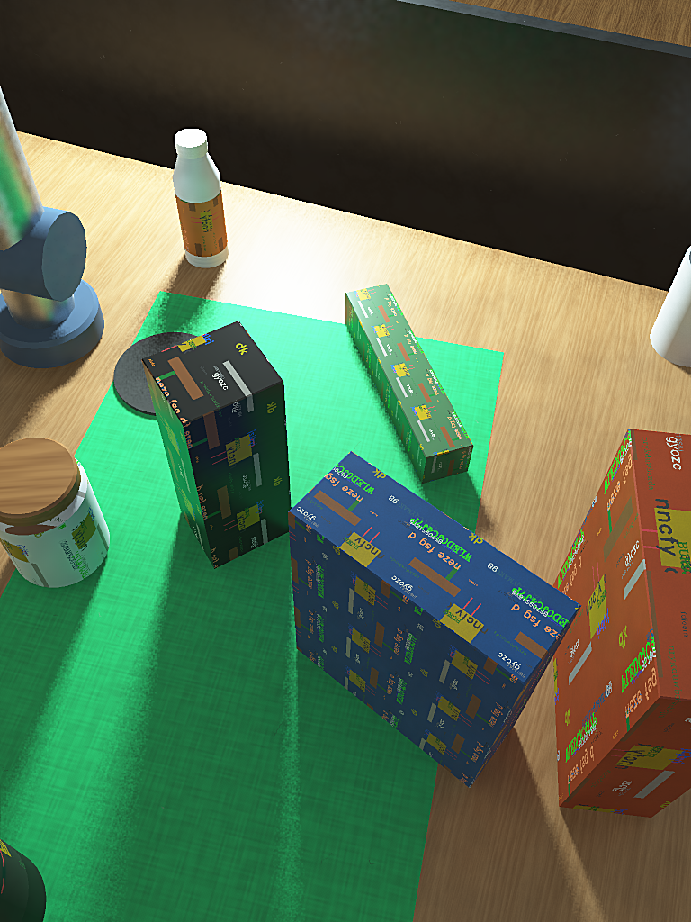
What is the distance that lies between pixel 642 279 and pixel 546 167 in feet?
0.605

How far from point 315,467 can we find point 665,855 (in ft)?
1.300

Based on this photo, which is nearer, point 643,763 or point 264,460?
point 643,763

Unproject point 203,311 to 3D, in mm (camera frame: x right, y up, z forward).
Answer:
(-144, 152, 851)

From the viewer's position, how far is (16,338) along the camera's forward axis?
0.776 m

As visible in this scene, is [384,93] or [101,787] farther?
[384,93]

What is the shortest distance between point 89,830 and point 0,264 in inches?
18.04

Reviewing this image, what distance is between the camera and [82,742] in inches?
23.49

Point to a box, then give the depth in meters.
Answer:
(419, 614), 0.452 meters

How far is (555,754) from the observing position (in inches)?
23.59

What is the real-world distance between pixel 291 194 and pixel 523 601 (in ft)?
2.534

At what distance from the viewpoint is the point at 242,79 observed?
972mm

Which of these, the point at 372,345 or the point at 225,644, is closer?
the point at 225,644

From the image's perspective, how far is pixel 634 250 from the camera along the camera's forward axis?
0.969 meters

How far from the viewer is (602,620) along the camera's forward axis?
516 millimetres

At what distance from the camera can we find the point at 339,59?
911 millimetres

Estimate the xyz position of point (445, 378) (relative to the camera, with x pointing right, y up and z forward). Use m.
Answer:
(0.096, 0.079, 0.805)

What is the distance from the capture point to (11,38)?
1039 mm
